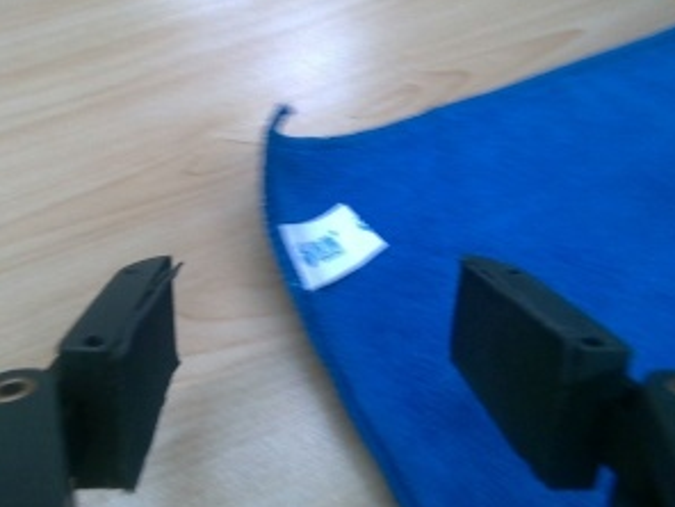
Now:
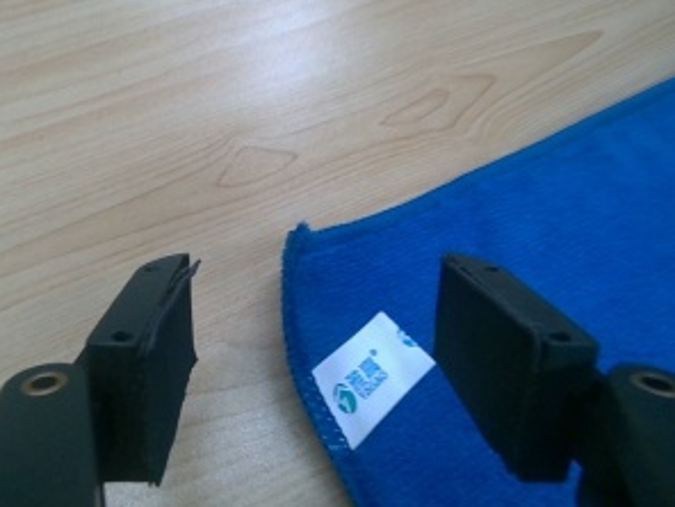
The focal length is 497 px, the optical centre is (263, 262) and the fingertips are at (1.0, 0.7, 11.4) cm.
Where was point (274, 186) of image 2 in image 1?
[240, 174]
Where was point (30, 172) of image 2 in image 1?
[16, 162]
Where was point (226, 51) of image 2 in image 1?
[210, 53]
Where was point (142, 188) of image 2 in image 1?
[116, 176]
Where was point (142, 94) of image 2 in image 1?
[126, 92]
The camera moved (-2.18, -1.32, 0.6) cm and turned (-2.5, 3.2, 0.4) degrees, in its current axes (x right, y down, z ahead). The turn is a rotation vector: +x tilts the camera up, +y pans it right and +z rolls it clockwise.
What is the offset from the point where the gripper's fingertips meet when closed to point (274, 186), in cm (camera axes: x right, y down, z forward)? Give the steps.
Match in image 1: (240, 174)
Lens distortion: small
Corrected for the turn = (240, 174) rotated by (2.5, -3.2, -0.4) degrees = (211, 151)
Shift in x = 211 - 274 = -63 px
Pixels from centre = 211 - 263 = -52 px
Depth = (focal length * move right - pixels from centre * move ahead) / shift = (497 * (-2.18) - (-52) * 0.6) / (-63) = (-1083.46 - (-31.2)) / (-63) = -1052.26 / (-63) = 16.7 cm
Right of the camera = (x - centre x) * depth / focal length = (274 - 263) * 16.7 / 497 = 0.4 cm
Down from the camera = (y - centre y) * depth / focal length = (186 - 262) * 16.7 / 497 = -2.6 cm
Offset = (right, down, depth) - fingertips = (0.4, -2.6, 16.7) - (1.0, 0.7, 11.4) = (-0.6, -3.3, 5.3) cm
Between the fingers? no
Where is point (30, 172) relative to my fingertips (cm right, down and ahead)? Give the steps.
Match in image 1: (16, 162)
Lens distortion: small
Corrected for the turn = (16, 162) rotated by (2.5, -3.2, -0.4) degrees = (-23, 138)
Shift in x = -23 - 30 = -53 px
Pixels from centre = -23 - 263 = -286 px
Depth = (focal length * move right - pixels from centre * move ahead) / shift = (497 * (-2.18) - (-286) * 0.6) / (-53) = (-1083.46 - (-171.6)) / (-53) = -911.86 / (-53) = 17.2 cm
Right of the camera = (x - centre x) * depth / focal length = (30 - 263) * 17.2 / 497 = -8.1 cm
Down from the camera = (y - centre y) * depth / focal length = (172 - 262) * 17.2 / 497 = -3.1 cm
Offset = (right, down, depth) - fingertips = (-8.1, -3.1, 17.2) - (1.0, 0.7, 11.4) = (-9.1, -3.8, 5.8) cm
Between the fingers? no
